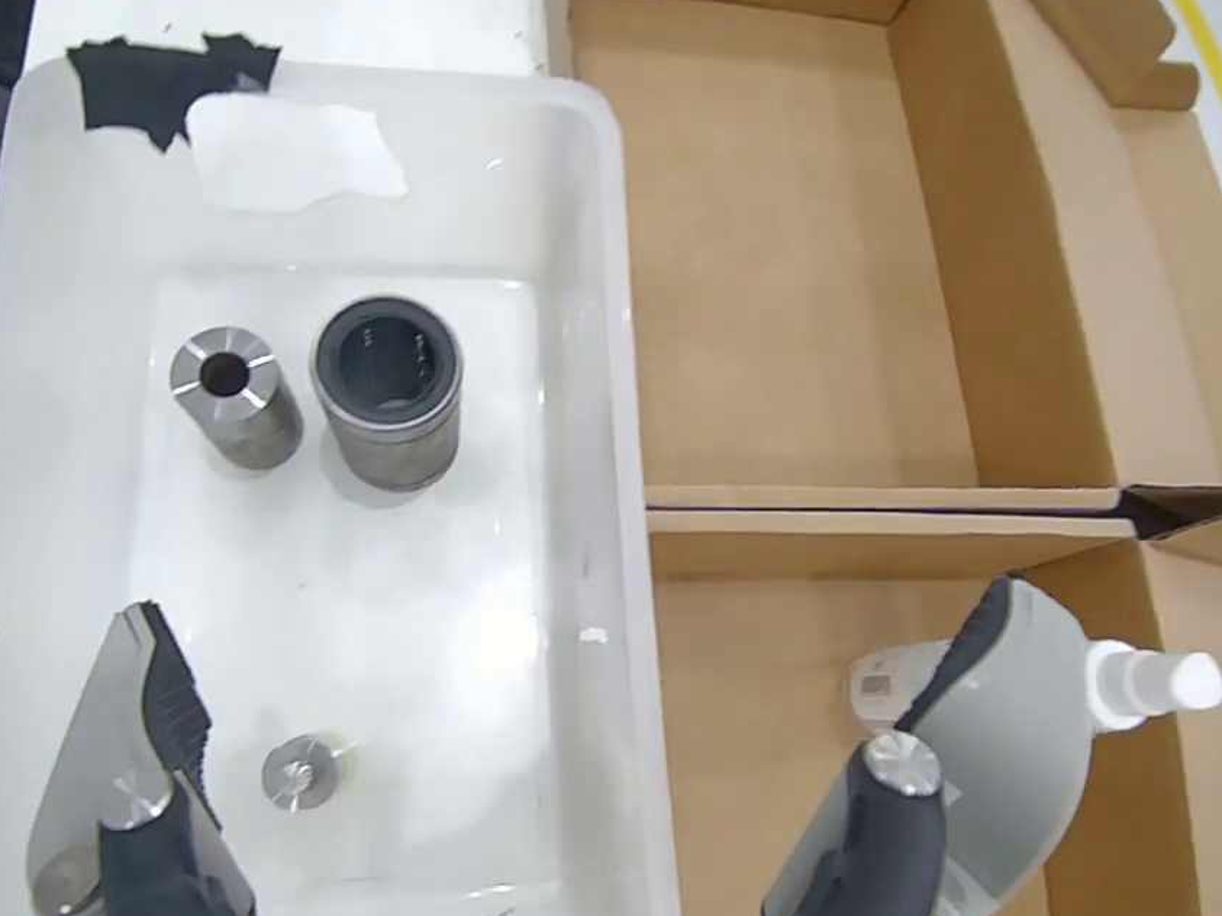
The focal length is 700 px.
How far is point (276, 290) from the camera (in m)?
0.310
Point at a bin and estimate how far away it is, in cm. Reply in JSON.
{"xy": [616, 300], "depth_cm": 22.3}
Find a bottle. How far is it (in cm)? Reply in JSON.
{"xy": [1140, 684], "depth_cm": 18.1}
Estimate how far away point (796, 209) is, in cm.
35.4
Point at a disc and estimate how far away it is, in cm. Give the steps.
Pixel: (302, 773)
Edges: (293, 812), (313, 734)
Size in the image = sqrt((313 - 293)^2 + (812 - 734)^2) = 81 px
Real size ≈ 2.6 cm
Distance from the camera = focal length * real size / size in the image = 700 * 2.6 / 81 = 22.5 cm
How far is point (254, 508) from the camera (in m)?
0.290
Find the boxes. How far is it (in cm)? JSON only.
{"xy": [806, 257], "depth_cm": 34.9}
